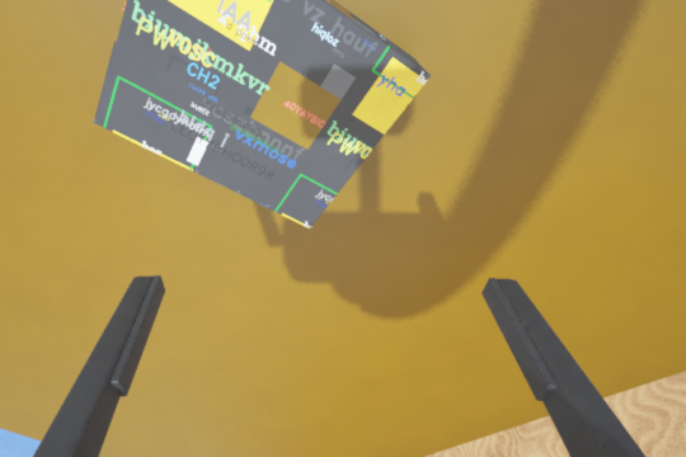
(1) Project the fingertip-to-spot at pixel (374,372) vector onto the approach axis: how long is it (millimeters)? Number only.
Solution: 142
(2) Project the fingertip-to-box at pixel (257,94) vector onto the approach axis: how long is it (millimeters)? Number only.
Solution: 109
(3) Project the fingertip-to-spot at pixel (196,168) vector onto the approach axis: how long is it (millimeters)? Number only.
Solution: 109
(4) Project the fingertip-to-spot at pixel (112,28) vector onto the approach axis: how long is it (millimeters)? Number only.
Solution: 153
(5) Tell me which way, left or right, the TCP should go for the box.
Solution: left
